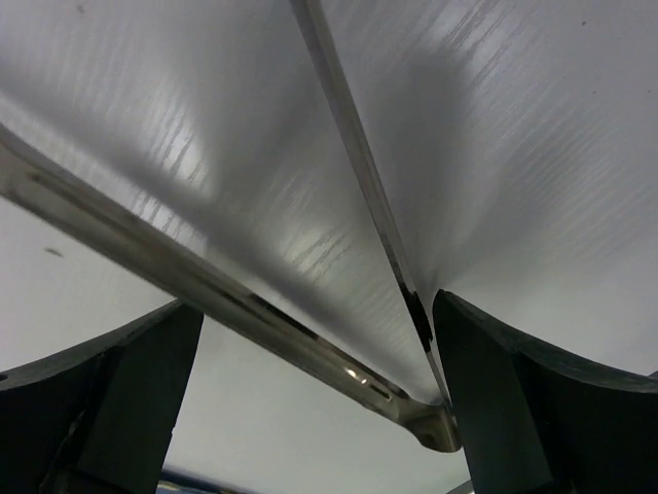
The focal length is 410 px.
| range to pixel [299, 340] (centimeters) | 17 |
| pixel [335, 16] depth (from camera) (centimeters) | 11 |
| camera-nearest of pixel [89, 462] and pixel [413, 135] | pixel [89, 462] |
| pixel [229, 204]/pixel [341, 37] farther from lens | pixel [229, 204] |
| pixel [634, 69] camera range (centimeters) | 12 |
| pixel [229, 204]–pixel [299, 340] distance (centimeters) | 7 |
